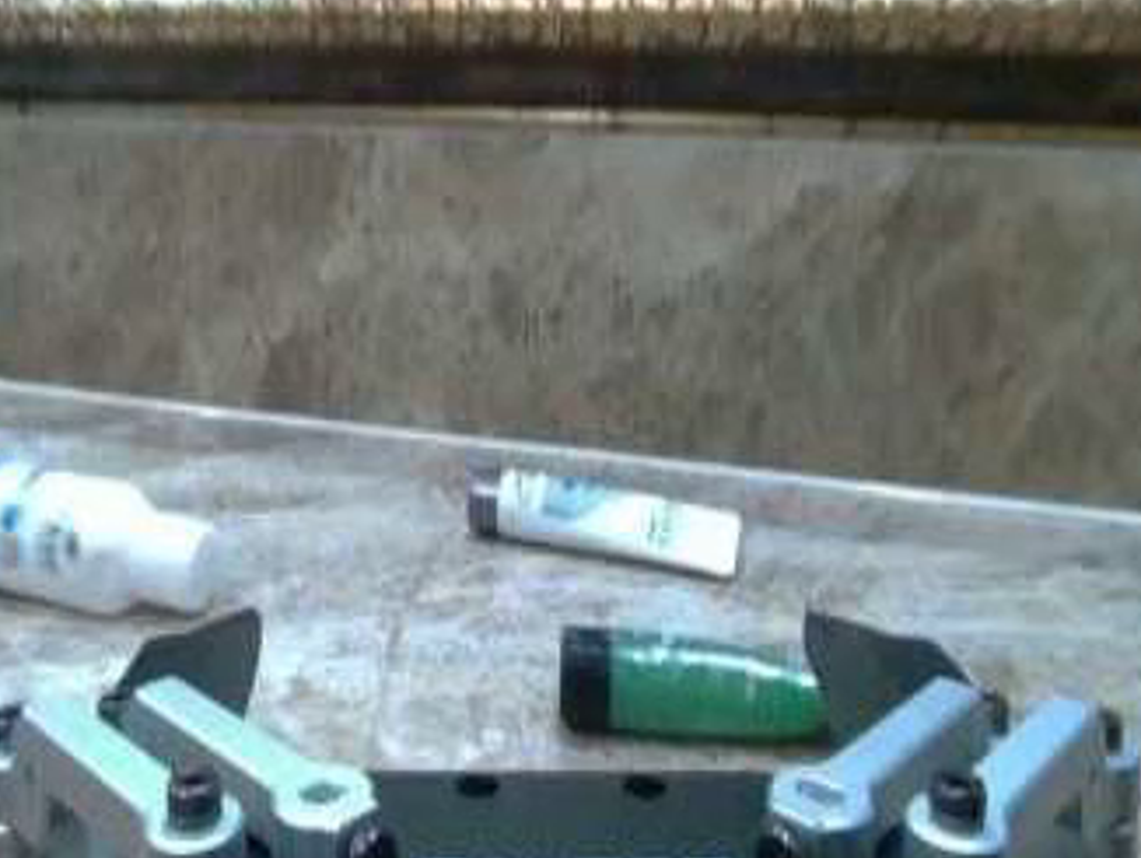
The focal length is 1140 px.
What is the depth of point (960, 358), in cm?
49.9
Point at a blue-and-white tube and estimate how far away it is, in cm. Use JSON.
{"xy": [57, 534], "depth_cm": 45.4}
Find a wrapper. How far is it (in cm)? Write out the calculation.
Pixel: (607, 520)
Edges: (468, 496), (740, 546)
Size in the image = √((740 − 468)² + (546 − 496)²) = 277 px
Physical size ≈ 11.6 cm
Depth = focal length × physical size / size in the image = 1140 × 11.6 / 277 = 47.7 cm
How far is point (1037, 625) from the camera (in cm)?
42.0
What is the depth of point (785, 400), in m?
0.53
